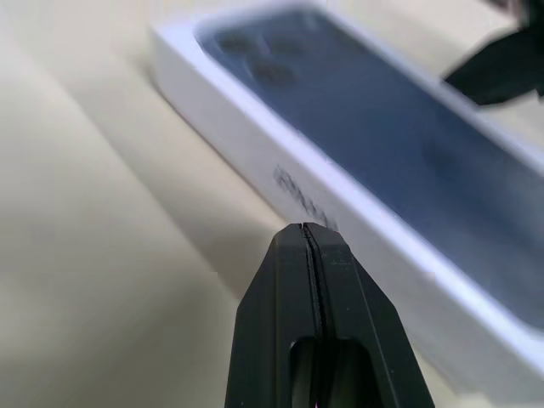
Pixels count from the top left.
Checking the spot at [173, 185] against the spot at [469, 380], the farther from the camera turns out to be the spot at [173, 185].
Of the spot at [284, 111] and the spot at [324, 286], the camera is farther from the spot at [284, 111].
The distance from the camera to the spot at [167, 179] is 12.6 cm.
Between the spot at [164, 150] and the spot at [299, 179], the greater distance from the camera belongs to the spot at [164, 150].
